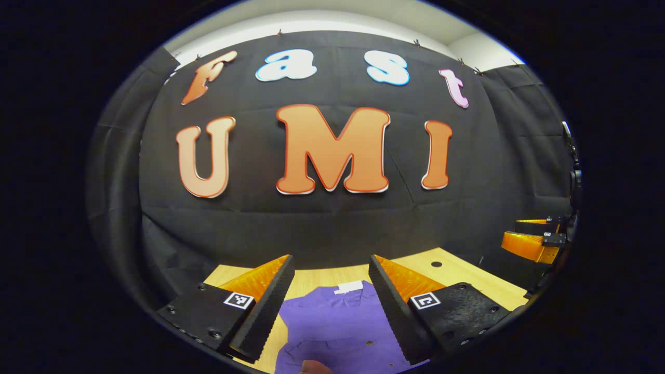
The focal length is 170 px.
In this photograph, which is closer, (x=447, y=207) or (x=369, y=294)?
(x=369, y=294)

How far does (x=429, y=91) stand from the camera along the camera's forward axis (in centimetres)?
49.6

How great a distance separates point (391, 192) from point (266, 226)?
18.71 inches

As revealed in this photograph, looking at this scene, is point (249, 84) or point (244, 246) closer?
point (249, 84)

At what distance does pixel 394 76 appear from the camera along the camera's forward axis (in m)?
0.457

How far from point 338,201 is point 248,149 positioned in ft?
1.178

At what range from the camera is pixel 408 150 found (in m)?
0.539

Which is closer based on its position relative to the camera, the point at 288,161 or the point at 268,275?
the point at 268,275

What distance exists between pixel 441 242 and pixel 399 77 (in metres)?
0.930

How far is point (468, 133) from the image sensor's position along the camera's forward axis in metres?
0.582

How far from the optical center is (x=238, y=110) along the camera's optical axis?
0.410m

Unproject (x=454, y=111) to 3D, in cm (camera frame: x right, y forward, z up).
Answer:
(57.5, 54.0, 42.2)

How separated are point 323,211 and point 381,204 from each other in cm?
21.4

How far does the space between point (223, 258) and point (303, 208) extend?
1.493 feet

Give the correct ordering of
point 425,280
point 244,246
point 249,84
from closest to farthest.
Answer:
point 425,280 → point 249,84 → point 244,246

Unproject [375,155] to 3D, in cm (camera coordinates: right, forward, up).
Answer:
(14.0, 51.8, 13.0)

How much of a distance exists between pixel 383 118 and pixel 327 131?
0.199 m

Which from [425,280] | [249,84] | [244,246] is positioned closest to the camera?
[425,280]

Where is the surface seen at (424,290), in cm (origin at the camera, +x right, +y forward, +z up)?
(5.9, 7.5, -7.3)

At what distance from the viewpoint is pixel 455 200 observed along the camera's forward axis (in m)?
0.662

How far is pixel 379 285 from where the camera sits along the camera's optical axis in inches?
4.23

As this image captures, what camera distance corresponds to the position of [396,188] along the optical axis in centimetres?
57.9

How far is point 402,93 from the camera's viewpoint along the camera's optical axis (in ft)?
1.576
